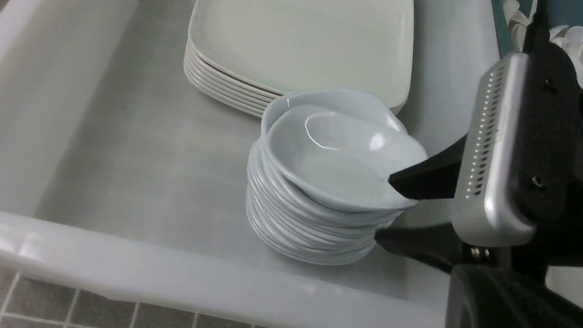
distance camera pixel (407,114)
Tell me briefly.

Looking through the camera, pixel (407,114) is about 59.3 cm away.

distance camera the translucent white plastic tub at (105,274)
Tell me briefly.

Looking through the camera, the translucent white plastic tub at (105,274) is about 28.4 cm away.

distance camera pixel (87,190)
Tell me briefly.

Looking through the camera, pixel (87,190) is about 46.1 cm away.

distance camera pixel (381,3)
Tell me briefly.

Looking through the camera, pixel (381,3) is about 61.1 cm away.

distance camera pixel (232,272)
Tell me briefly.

Looking through the camera, pixel (232,272) is about 29.9 cm away.

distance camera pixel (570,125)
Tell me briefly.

Looking through the camera, pixel (570,125) is about 20.9 cm away.

